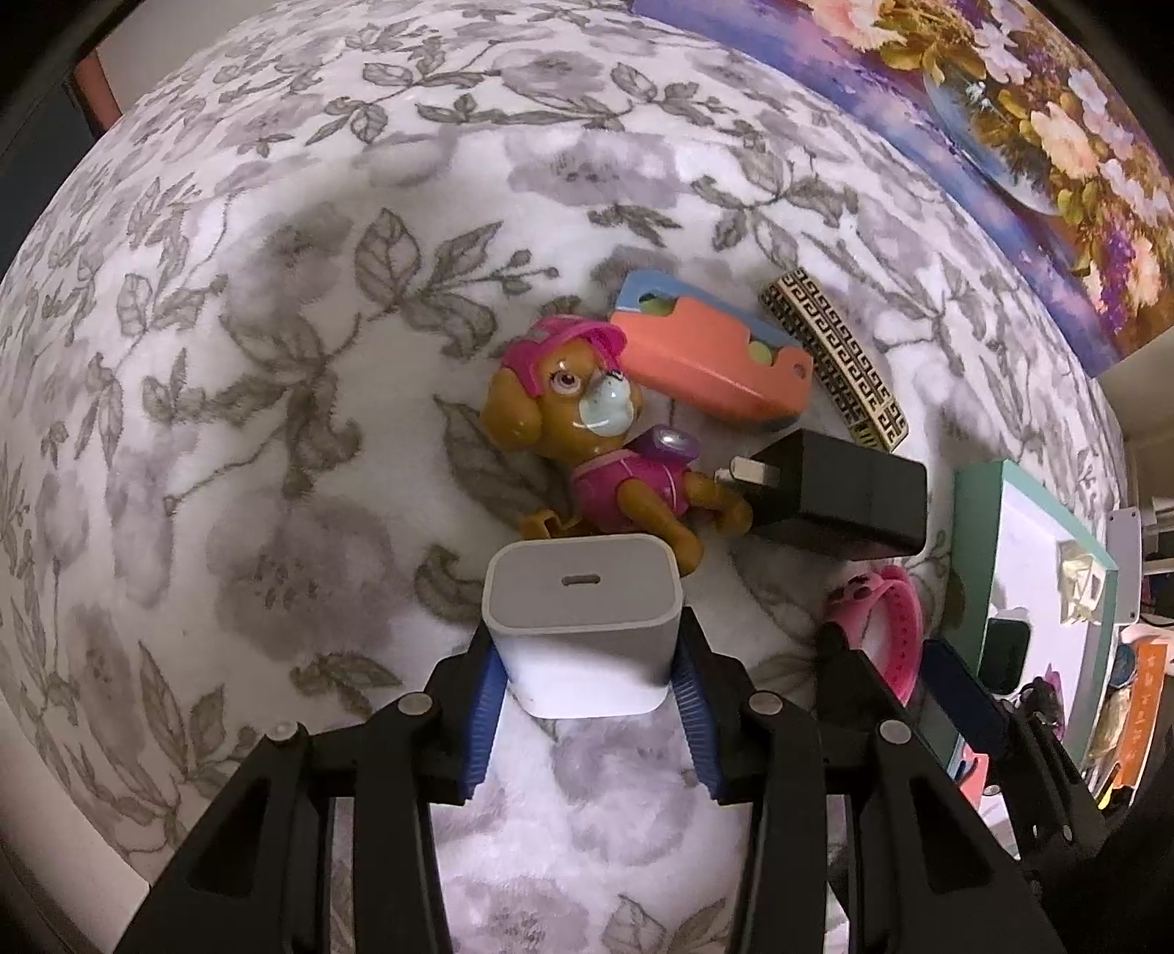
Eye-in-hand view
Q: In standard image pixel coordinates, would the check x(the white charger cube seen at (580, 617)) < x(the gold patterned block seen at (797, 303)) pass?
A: Yes
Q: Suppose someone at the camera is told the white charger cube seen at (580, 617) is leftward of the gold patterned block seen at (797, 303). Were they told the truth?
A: Yes
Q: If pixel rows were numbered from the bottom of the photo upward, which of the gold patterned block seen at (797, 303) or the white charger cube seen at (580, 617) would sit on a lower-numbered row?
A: The white charger cube
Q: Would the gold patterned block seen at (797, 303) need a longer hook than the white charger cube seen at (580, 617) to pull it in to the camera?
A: Yes
